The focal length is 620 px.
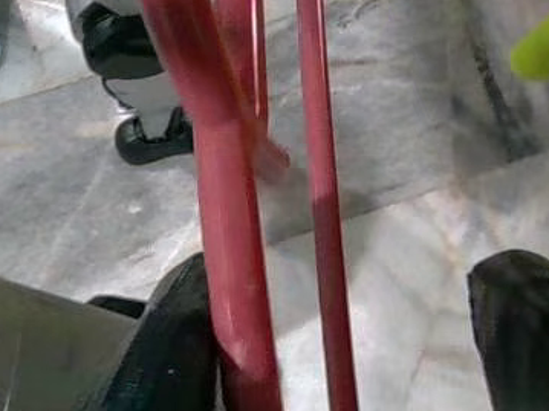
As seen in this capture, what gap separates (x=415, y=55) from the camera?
0.802m

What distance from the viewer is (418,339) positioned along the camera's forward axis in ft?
2.353

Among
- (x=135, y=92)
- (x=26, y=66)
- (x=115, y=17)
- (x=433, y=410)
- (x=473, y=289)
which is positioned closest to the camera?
(x=473, y=289)

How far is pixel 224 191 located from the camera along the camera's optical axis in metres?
0.075

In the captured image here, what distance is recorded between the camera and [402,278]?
73.4 centimetres

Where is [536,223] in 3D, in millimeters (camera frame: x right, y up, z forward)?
(325, -23, 741)

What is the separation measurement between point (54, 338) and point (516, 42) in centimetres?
72.5

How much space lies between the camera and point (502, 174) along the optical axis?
0.756 metres

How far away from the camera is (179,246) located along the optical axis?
0.766 meters

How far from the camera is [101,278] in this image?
76.3 centimetres

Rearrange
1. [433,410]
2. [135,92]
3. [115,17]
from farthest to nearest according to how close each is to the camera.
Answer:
[433,410]
[135,92]
[115,17]

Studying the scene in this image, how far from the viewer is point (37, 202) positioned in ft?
2.607

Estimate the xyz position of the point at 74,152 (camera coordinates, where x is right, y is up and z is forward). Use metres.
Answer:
(-0.254, 0.068, 0.807)

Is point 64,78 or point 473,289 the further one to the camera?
point 64,78

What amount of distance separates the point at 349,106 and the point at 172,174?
24.2 centimetres

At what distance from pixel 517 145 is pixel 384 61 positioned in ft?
0.664

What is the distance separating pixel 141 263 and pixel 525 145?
50.3 cm

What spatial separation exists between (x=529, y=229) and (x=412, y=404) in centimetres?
25.8

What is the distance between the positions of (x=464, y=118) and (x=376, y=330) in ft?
0.959

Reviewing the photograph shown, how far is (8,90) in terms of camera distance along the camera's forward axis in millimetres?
841

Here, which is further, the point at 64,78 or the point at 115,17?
the point at 64,78

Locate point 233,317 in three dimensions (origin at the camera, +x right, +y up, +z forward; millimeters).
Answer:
(-5, -13, 73)
